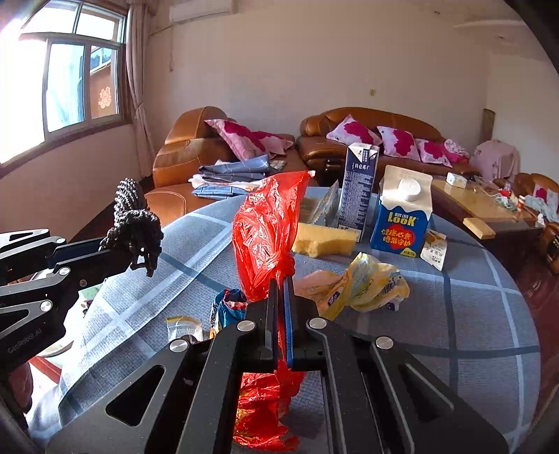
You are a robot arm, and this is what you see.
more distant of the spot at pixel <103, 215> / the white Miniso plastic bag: not visible
